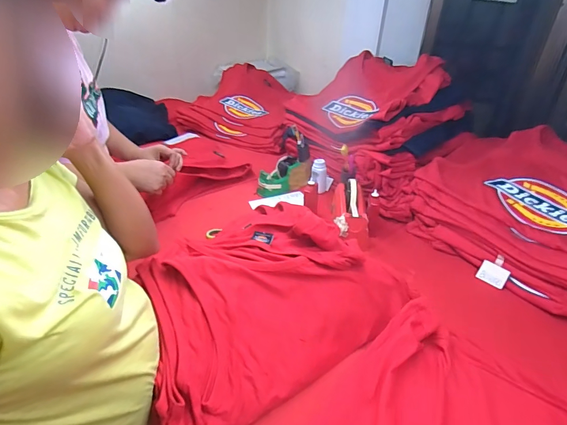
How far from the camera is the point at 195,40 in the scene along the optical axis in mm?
1739

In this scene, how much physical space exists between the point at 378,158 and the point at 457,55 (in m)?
0.902

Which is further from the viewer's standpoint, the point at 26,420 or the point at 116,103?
the point at 116,103

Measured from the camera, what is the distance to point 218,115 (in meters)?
1.571

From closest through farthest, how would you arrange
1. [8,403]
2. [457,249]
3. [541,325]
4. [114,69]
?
1. [8,403]
2. [541,325]
3. [457,249]
4. [114,69]

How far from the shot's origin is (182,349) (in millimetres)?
524

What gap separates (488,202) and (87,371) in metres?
0.821

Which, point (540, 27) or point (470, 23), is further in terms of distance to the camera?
point (470, 23)

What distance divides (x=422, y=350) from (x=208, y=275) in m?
0.375

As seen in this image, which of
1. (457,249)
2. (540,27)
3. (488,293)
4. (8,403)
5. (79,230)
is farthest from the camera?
(540,27)

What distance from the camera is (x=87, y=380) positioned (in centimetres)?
41.2

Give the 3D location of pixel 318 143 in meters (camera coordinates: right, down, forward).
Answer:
(0.120, -0.235, 1.201)

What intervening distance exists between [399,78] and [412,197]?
45.7cm

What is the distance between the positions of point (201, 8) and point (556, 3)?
1.417m

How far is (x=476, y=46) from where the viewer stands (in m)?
1.425

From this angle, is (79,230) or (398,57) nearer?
(79,230)

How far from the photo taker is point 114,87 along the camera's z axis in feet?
5.207

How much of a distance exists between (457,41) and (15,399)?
1.734 meters

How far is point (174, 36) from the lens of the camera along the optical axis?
1.678 metres

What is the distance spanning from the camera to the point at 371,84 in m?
1.198

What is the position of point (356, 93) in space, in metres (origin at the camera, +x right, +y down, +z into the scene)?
(0.252, -0.409, 1.220)

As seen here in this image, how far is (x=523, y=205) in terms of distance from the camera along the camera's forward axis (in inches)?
31.09

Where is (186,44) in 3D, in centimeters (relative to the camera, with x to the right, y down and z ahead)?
(-46.9, -81.7, 172.6)
